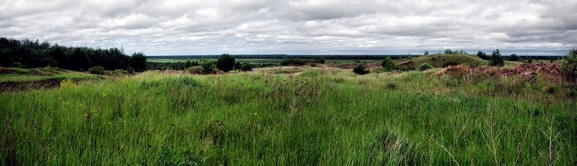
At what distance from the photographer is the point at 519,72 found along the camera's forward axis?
11.1 m

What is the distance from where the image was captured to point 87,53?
256 ft

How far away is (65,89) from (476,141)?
27.3 ft

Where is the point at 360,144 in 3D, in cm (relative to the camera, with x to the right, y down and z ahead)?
(73, 63, 273)

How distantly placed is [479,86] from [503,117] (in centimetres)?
618

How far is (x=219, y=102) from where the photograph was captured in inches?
212

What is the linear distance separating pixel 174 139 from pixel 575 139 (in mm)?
4737

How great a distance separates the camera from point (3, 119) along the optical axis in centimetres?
338

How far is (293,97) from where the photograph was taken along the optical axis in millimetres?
5305

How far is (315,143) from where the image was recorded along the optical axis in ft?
9.69

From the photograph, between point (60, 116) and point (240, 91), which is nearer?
point (60, 116)

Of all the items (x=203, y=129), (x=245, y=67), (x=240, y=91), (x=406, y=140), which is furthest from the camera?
(x=245, y=67)

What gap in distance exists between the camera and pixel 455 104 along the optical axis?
5.57 meters

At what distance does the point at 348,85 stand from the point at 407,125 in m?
6.15

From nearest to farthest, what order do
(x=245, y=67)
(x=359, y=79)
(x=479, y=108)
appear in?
1. (x=479, y=108)
2. (x=359, y=79)
3. (x=245, y=67)

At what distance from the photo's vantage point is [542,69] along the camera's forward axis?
11.0 m

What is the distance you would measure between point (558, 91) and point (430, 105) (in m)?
5.64

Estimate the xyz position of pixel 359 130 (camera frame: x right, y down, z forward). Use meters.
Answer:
(0.93, 0.62, 3.53)

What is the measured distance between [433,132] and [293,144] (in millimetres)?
1845

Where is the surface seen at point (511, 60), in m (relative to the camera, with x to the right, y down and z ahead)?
(55.56, -5.69, 67.06)

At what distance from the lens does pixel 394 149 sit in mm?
2439

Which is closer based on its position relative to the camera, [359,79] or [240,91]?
[240,91]

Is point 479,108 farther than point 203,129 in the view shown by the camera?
Yes
